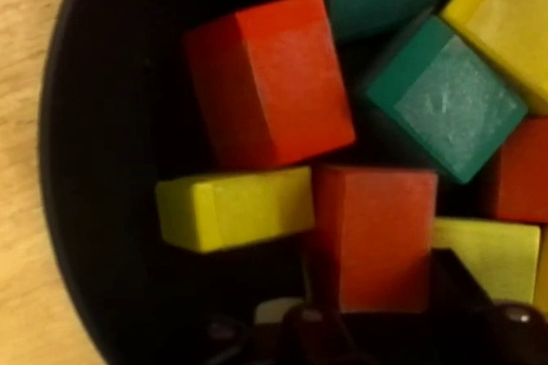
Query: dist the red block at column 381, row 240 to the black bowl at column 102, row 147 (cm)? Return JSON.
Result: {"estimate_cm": 7.4}
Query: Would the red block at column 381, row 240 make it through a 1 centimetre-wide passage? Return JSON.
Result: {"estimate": false}
